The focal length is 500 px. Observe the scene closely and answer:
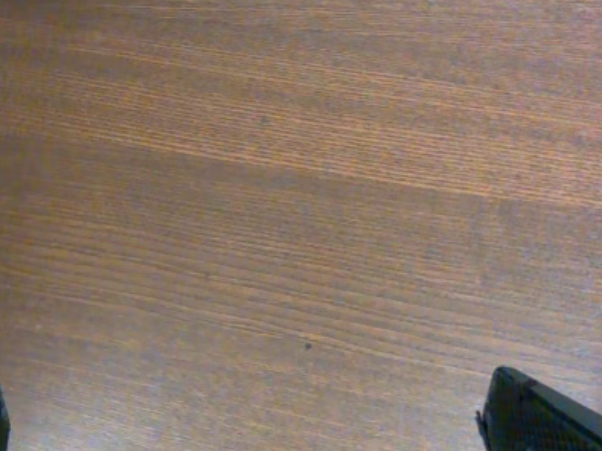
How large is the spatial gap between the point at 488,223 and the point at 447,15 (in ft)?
0.428

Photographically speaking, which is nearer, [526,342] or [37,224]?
[526,342]

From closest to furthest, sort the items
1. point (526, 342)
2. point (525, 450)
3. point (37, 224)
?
point (525, 450) < point (526, 342) < point (37, 224)

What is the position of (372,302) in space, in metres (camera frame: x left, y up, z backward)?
(-0.042, -0.046, -0.306)

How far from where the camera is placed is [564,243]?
0.303 meters

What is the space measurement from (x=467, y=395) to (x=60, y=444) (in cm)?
25.8

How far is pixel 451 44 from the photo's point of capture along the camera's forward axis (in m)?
0.314

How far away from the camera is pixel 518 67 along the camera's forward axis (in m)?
0.311

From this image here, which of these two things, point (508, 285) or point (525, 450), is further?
point (508, 285)

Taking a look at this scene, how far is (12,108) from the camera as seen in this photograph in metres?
0.327

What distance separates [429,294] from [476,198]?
0.064m

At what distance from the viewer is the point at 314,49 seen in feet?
1.043

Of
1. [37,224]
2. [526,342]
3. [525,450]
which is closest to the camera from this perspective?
[525,450]

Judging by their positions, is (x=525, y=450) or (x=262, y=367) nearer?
(x=525, y=450)

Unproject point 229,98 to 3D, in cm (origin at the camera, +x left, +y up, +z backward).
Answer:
(4.7, 8.3, -31.9)

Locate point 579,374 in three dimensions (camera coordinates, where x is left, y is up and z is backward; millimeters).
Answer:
(-158, -85, -297)

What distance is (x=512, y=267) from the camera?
30.3 cm

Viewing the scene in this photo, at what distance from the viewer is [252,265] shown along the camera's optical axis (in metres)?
0.311

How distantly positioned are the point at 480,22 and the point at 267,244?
189mm

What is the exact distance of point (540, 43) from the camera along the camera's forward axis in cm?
31.1

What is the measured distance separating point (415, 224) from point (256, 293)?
0.105m

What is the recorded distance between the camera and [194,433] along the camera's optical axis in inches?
12.04

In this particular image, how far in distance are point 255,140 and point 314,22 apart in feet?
0.281
